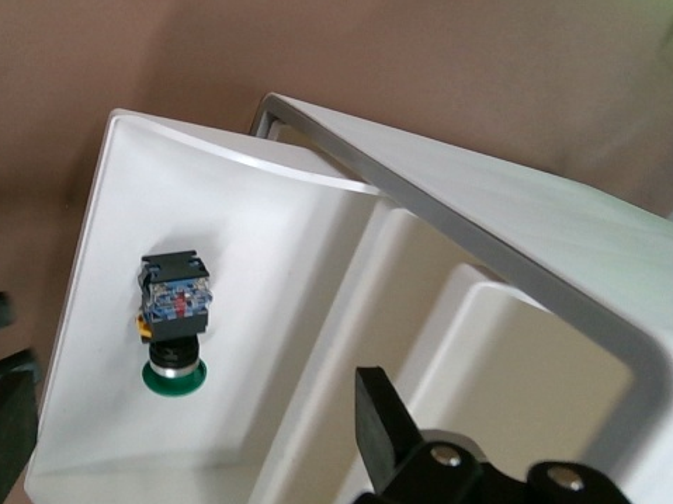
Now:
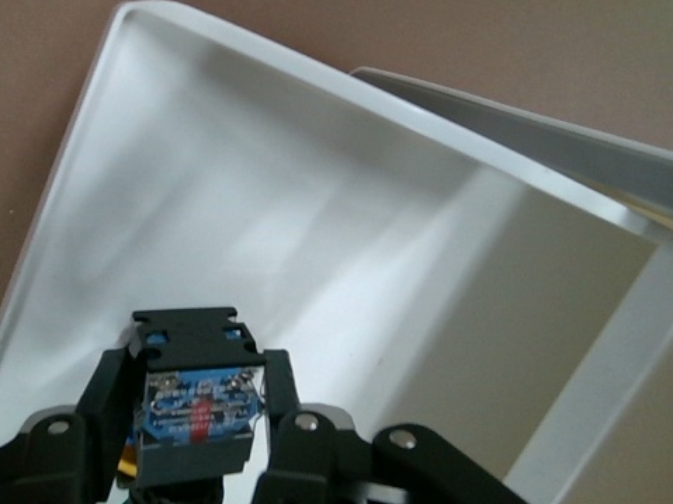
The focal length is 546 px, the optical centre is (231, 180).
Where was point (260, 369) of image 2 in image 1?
[207, 278]
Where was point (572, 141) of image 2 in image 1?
[349, 149]
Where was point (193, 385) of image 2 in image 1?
[174, 288]
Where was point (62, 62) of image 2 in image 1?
[86, 118]
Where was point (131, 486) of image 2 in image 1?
[149, 342]
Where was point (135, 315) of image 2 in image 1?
[143, 258]
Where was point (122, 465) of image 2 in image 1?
[143, 332]
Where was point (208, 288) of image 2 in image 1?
[180, 239]
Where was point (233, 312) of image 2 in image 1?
[194, 252]
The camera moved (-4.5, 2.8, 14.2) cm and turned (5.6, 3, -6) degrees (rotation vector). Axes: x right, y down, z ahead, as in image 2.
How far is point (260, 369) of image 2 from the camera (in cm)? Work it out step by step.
Same point in image 1: (207, 278)
Lens distortion: small
Corrected for the turn = (207, 278) rotated by (-5.6, -3, 6) degrees = (164, 330)
Parallax in x = 164 − 260 = -96 px
Pixels from centre = 164 − 231 = -67 px
Depth = (focal length × move right − pixels from centre × move ahead) / parallax = (546 × (-4.5) − (-67) × 14.2) / (-96) = (-2457 − (-951.4)) / (-96) = -1505.6 / (-96) = 15.7 cm
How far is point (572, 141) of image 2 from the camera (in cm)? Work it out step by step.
Same point in image 1: (349, 149)
Lens distortion: small
Corrected for the turn = (349, 149) rotated by (-5.6, -3, 6) degrees = (319, 213)
Parallax in x = 319 − 572 = -253 px
Pixels from centre = 319 − 231 = 88 px
Depth = (focal length × move right − pixels from centre × move ahead) / parallax = (546 × (-4.5) − 88 × 14.2) / (-253) = (-2457 − 1249.6) / (-253) = -3706.6 / (-253) = 14.7 cm
